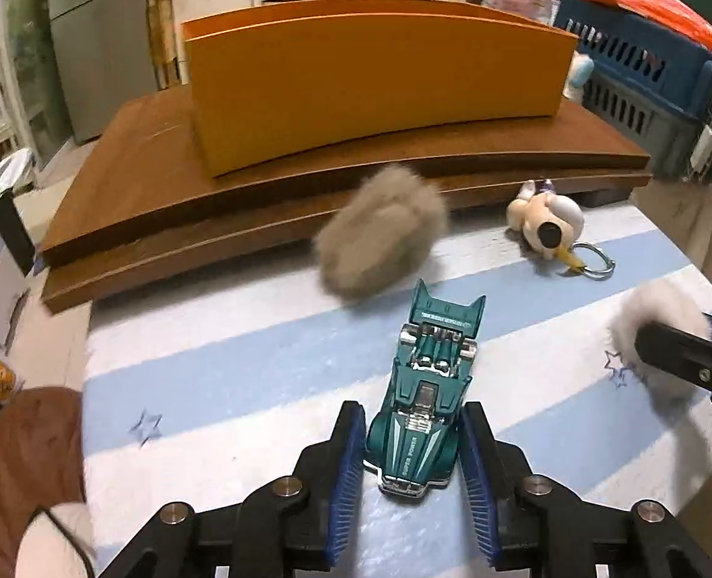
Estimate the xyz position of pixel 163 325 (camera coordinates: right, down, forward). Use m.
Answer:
(-0.088, 0.015, 0.158)

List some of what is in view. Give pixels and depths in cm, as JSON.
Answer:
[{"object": "teal toy car", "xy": [427, 398], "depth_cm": 10.7}, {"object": "table", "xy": [211, 361], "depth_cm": 14.6}, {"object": "grey-brown fur pompom", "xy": [379, 239], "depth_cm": 14.1}, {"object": "orange box", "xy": [373, 87], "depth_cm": 16.7}, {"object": "wooden platform", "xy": [118, 205], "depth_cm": 15.8}]

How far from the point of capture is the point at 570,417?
12.4cm

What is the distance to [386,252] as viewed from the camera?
0.469 feet

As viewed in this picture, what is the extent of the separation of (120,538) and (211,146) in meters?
0.16

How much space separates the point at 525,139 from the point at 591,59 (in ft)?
1.80

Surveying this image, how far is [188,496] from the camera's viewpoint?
108 millimetres

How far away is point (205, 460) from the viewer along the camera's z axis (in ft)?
0.39

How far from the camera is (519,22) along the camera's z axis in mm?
221

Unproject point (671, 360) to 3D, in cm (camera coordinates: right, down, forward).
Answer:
(12.4, 2.6, 11.1)

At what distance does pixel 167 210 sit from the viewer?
0.15 meters

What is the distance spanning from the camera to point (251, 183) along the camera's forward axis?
0.16m

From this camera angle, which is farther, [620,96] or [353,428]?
[620,96]

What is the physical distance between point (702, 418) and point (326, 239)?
19.2 centimetres

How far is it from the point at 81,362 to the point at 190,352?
62 mm

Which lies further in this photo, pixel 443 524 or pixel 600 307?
pixel 600 307

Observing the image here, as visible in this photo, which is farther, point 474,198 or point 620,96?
point 620,96

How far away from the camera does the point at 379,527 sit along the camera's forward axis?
0.335 ft
